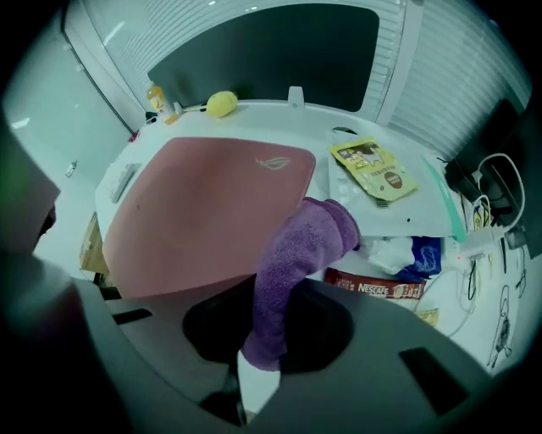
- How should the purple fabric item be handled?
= It should be gripped gently but securely, as it is soft and may fold or slip.
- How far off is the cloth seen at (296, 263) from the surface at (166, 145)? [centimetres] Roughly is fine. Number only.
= 47
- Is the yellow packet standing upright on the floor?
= No, it is not.
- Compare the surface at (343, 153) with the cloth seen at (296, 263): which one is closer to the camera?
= cloth seen at (296, 263)
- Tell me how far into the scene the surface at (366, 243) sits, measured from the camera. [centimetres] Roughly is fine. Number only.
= 11
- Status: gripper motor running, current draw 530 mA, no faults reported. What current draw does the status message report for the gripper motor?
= The reported current draw is 530 mA.
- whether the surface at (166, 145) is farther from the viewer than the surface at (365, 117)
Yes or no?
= yes
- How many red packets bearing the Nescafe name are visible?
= There is one red packet bearing the Nescafe name.
